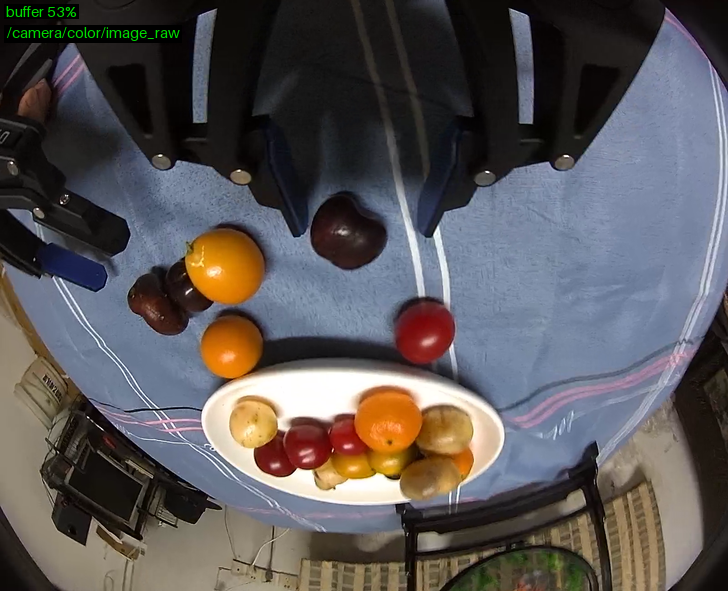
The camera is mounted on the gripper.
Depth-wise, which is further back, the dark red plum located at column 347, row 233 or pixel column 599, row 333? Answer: Pixel column 599, row 333
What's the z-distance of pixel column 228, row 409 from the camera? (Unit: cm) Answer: About 19.4 cm
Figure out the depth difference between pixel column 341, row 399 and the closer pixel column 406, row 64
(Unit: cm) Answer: About 11.3 cm
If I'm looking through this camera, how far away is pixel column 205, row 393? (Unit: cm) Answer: About 20.8 cm
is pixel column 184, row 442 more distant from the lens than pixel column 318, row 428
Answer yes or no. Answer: Yes
